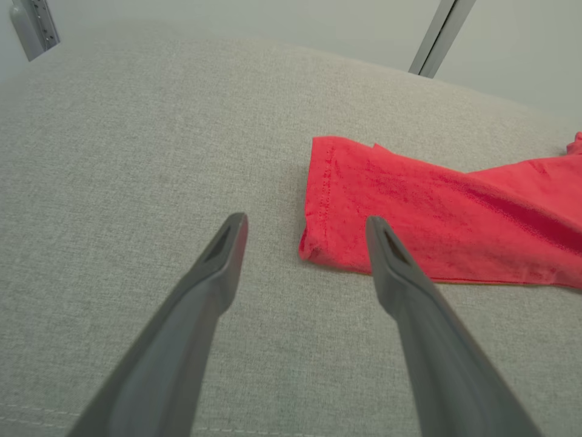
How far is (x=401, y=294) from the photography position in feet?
0.249

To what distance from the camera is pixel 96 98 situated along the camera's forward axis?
26.8 cm

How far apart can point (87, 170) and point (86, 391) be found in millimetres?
147

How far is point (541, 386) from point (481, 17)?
808 millimetres

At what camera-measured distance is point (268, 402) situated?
168 millimetres

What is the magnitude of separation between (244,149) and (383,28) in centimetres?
66.4

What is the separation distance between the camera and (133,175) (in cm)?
22.0

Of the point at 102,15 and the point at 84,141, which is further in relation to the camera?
the point at 102,15

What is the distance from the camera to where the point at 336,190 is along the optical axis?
0.685 feet

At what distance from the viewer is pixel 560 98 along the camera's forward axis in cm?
77.8

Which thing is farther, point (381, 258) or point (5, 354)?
point (5, 354)

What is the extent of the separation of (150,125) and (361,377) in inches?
9.96

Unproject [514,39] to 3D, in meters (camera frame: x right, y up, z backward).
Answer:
(0.556, 0.445, -0.687)

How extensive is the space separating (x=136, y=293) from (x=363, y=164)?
0.172 metres

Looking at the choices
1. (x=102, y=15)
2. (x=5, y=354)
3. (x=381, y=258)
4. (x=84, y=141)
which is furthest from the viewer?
(x=102, y=15)

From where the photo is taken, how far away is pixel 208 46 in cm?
37.0

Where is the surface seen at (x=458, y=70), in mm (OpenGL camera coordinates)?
(448, 398, -759)

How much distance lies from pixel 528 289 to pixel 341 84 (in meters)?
0.287

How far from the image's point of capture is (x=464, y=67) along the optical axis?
753 mm

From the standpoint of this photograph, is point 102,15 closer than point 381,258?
No

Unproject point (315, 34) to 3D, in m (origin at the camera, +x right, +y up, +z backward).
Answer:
(0.062, 0.466, -0.727)

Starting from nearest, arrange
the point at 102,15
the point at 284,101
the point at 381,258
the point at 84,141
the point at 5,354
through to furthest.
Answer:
1. the point at 381,258
2. the point at 5,354
3. the point at 84,141
4. the point at 284,101
5. the point at 102,15

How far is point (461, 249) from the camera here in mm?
206
